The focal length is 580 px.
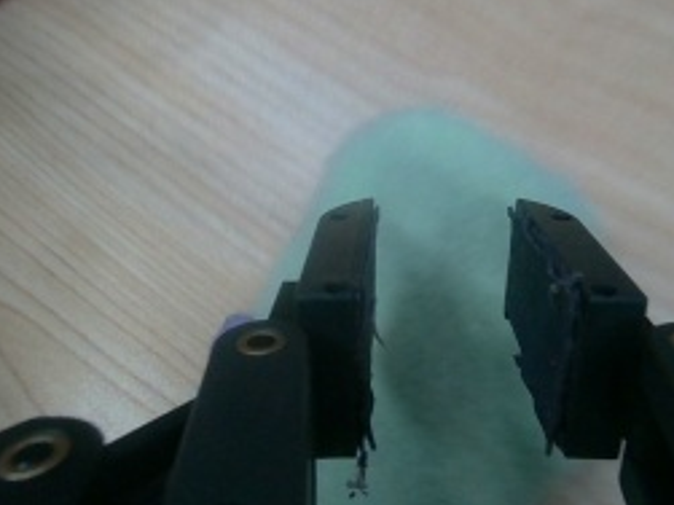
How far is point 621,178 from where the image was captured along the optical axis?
0.15m

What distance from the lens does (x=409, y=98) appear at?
0.17m

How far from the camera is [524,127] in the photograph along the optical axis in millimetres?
159

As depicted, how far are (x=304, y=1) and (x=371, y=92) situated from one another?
0.04m

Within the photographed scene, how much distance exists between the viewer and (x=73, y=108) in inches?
6.94

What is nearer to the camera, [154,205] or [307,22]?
[154,205]

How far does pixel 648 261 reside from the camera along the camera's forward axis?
0.455 feet

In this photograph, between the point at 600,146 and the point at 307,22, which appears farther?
the point at 307,22

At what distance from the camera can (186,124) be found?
17.0cm

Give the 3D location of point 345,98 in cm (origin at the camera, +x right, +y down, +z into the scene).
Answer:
(0.3, -4.5, 16.9)

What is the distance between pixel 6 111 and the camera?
7.00 inches

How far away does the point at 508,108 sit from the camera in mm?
162

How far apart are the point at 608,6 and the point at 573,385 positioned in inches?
6.12

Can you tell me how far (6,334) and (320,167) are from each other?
0.09m

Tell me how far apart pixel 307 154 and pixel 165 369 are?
6.6cm

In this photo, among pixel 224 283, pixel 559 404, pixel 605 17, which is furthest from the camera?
pixel 605 17

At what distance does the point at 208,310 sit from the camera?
14.5 cm

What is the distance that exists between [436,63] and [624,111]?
56 millimetres

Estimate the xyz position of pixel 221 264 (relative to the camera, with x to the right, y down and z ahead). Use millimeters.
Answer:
(-29, 3, 150)

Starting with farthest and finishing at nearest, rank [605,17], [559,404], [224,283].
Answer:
[605,17] → [224,283] → [559,404]

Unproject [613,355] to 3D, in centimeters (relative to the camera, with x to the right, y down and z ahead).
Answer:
(3.2, 1.2, 6.5)

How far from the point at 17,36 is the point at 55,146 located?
0.05 meters

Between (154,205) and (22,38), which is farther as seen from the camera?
(22,38)
